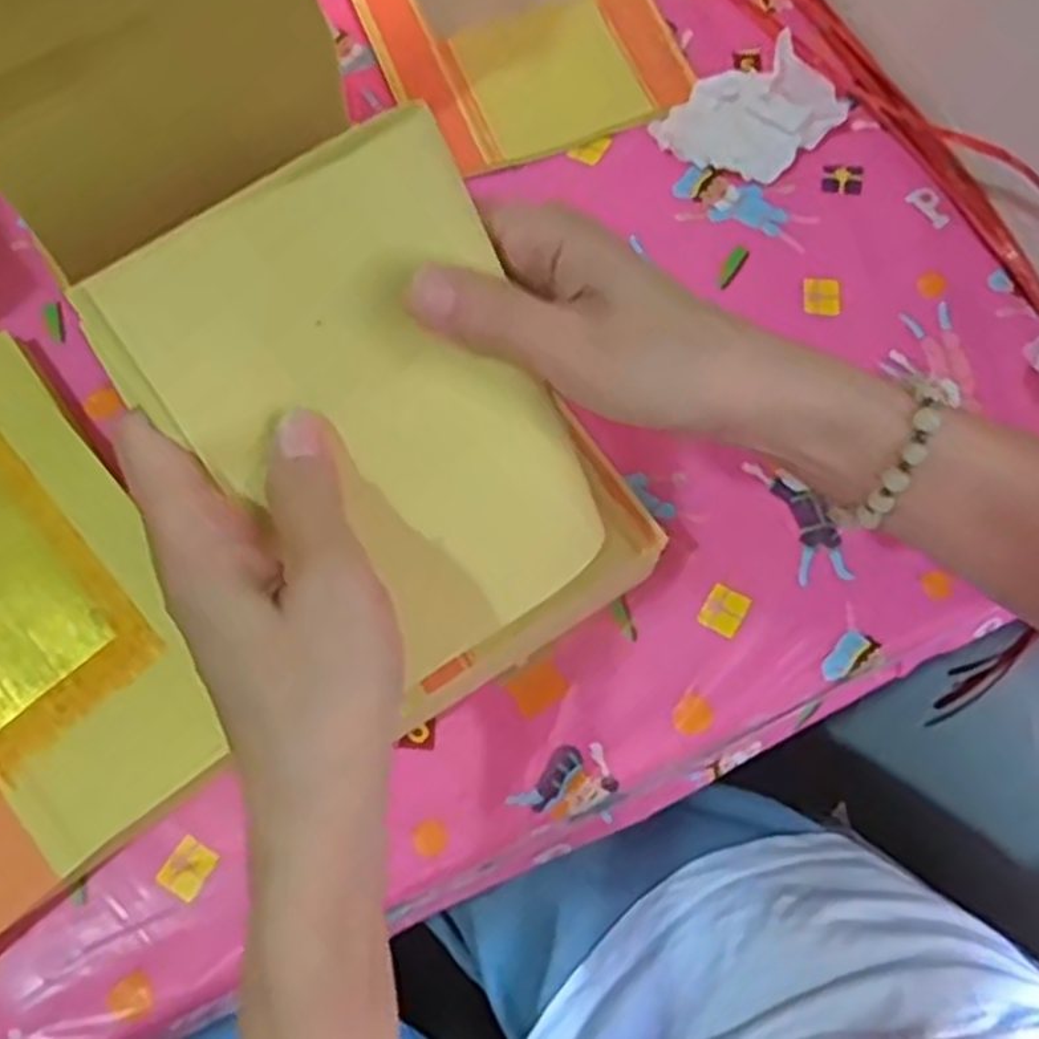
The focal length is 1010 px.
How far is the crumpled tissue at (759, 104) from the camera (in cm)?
53.4
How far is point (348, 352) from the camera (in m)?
0.297
